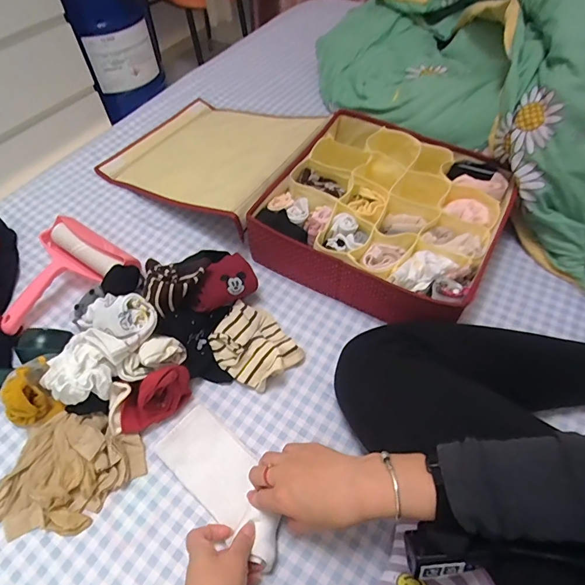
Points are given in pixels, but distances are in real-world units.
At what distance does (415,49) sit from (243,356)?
2.282 ft

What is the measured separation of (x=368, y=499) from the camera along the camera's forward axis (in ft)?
1.15

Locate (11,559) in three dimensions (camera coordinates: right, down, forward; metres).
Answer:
(-0.305, 0.290, 0.434)

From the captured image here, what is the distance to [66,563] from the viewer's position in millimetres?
433

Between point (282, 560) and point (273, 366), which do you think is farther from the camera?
point (273, 366)

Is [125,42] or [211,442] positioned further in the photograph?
[125,42]

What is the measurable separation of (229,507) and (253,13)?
2078 mm

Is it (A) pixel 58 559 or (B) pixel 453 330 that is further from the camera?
(B) pixel 453 330

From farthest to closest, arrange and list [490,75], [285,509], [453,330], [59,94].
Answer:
[59,94], [490,75], [453,330], [285,509]

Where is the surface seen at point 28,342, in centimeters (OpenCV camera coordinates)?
(-34.6, 6.6, 52.5)

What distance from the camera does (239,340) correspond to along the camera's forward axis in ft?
1.81

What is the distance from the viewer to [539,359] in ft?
1.76

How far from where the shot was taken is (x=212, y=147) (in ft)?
2.59

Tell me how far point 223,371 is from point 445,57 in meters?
0.76

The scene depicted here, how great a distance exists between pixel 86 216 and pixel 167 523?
54.8cm

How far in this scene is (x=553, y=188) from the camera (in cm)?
61.1

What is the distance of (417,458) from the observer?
370mm

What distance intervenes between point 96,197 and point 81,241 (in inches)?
6.39

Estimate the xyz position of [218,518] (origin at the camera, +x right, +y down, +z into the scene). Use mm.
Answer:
(-85, 257, 455)

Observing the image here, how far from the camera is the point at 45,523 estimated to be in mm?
442

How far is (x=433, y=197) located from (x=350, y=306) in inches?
9.22

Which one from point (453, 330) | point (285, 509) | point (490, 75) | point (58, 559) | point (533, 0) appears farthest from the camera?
point (490, 75)

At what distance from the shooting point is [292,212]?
64.5 centimetres
